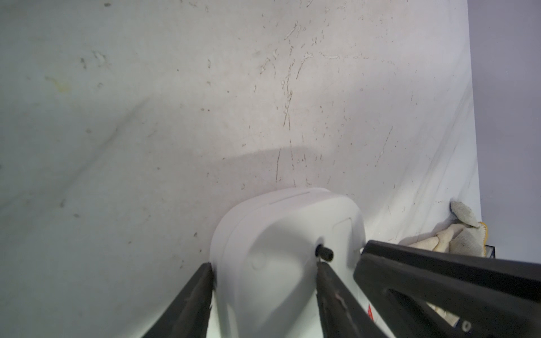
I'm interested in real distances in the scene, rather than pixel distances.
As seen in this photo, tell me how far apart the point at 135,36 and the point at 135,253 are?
96 millimetres

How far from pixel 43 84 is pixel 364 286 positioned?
16.9 centimetres

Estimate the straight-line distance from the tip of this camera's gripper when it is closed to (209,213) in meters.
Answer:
0.043

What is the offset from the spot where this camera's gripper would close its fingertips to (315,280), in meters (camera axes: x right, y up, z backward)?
(0.025, -0.004, -0.001)

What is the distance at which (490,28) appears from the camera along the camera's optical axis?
38.7 cm

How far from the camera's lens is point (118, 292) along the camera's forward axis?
86mm

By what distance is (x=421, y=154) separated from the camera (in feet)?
0.830

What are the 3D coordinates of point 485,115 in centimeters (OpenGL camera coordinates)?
(47.6, 10.3, -41.0)

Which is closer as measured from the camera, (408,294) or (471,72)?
(408,294)

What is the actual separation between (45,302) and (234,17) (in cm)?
15.6

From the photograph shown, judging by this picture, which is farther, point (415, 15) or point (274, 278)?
point (415, 15)

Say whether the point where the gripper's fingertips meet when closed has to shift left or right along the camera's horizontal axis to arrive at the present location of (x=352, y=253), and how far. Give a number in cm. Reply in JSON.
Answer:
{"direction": "right", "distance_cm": 5.1}

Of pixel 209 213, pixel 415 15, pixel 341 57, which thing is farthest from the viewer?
pixel 415 15

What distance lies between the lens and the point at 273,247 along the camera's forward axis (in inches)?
3.24

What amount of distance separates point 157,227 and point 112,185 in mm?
27

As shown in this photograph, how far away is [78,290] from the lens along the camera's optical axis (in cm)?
7.9

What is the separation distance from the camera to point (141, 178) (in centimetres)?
9.0

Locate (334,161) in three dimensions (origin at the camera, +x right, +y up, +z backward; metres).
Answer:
(0.058, 0.004, -0.161)

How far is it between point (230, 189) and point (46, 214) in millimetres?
76

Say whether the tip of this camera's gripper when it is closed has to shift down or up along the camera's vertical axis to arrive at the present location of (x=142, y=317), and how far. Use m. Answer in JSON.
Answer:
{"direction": "down", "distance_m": 0.018}

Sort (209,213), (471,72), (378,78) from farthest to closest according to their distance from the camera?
(471,72) > (378,78) > (209,213)

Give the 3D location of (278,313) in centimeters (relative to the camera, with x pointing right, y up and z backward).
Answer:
(0.5, -6.1, -8.4)

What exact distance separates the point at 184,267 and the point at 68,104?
0.086 meters

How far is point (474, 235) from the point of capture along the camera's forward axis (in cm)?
28.5

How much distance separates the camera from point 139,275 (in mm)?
90

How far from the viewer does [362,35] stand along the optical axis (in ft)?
0.599

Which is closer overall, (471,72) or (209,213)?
(209,213)
